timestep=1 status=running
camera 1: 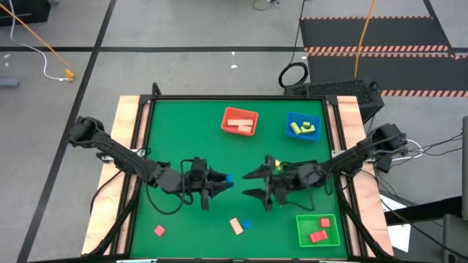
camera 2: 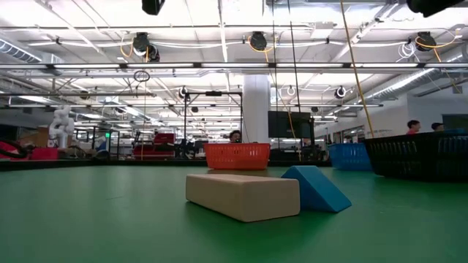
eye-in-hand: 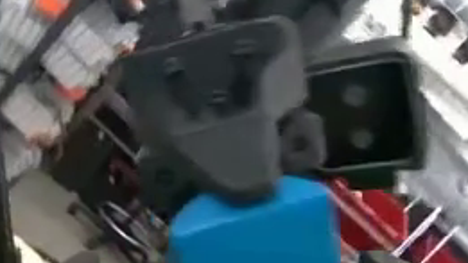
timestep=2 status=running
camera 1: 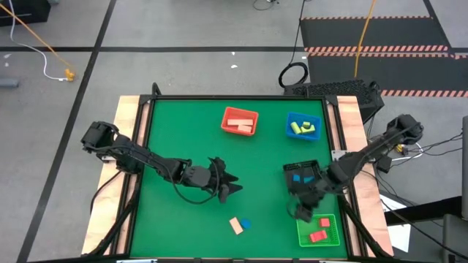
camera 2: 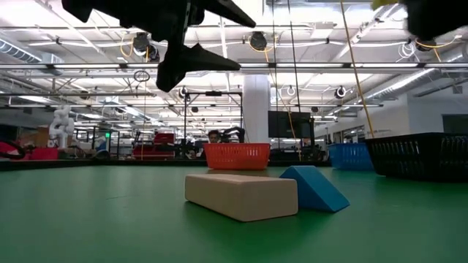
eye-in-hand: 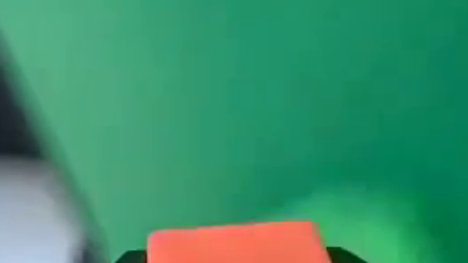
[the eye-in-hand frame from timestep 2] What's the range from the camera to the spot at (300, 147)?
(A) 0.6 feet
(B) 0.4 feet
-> (A)
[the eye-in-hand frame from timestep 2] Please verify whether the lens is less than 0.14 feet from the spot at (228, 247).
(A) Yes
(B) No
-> (B)
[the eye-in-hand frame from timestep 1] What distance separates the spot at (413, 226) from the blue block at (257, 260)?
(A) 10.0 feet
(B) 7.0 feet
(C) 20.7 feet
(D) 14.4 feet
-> (D)
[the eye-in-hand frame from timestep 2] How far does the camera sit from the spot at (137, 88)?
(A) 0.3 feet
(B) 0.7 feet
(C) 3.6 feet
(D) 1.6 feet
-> (B)
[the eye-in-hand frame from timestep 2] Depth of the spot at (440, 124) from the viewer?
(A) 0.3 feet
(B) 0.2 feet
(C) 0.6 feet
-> (C)
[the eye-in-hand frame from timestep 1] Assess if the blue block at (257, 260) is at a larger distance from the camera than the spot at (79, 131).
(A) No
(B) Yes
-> (A)
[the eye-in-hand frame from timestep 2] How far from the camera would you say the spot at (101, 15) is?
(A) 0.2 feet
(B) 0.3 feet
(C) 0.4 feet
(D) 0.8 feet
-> (D)
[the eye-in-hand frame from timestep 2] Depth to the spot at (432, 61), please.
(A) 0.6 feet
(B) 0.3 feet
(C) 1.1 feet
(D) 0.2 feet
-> (A)
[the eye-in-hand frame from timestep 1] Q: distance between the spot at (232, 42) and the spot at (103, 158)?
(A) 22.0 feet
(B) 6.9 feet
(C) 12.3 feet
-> (C)
